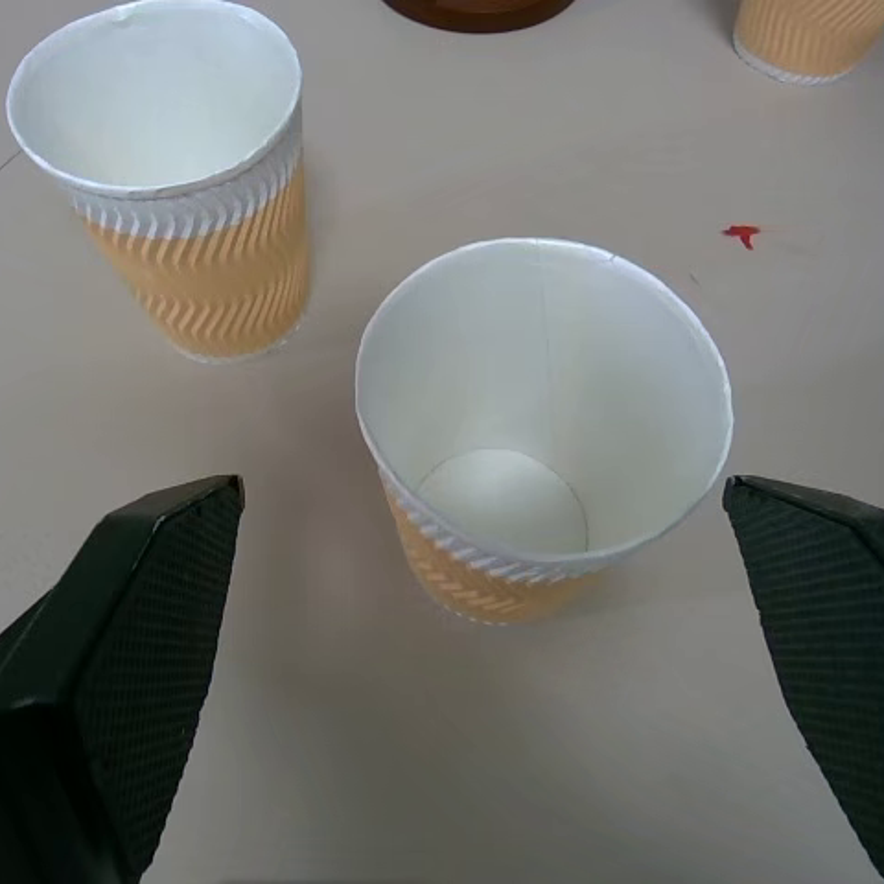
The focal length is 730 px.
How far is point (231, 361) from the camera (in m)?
0.248
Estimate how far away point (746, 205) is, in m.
0.274
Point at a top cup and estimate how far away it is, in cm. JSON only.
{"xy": [155, 105], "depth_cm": 21.5}
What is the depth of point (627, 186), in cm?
28.1
